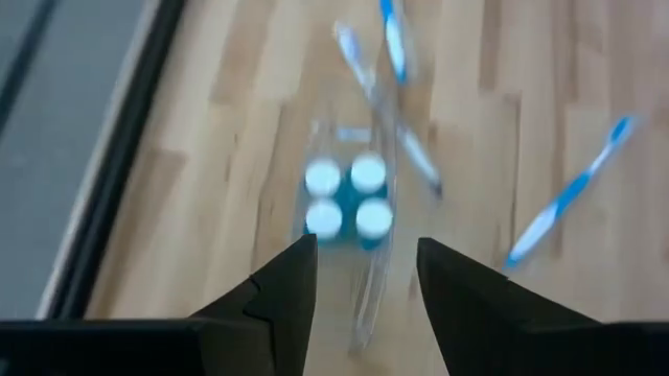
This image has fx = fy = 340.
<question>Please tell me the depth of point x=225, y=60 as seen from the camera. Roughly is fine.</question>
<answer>~14in</answer>
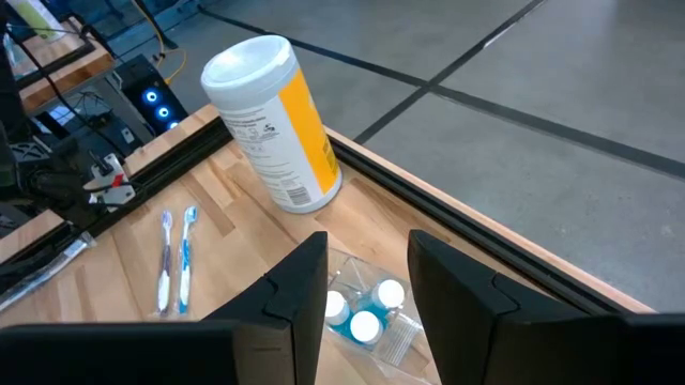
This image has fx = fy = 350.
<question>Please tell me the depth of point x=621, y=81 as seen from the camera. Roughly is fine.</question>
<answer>~65in</answer>
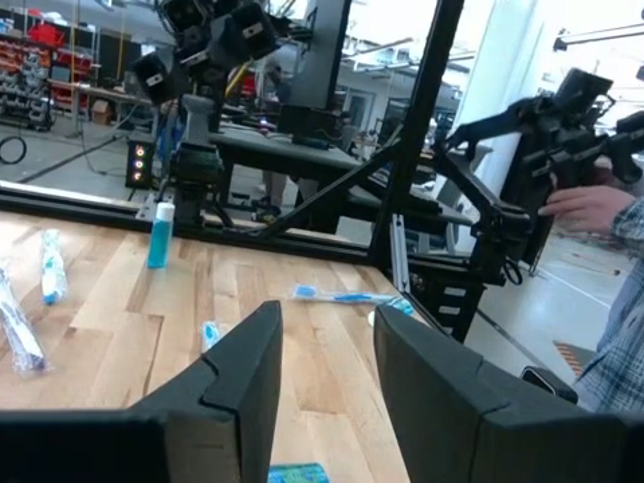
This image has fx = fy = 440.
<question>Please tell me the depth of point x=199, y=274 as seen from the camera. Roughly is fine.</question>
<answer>~19in</answer>
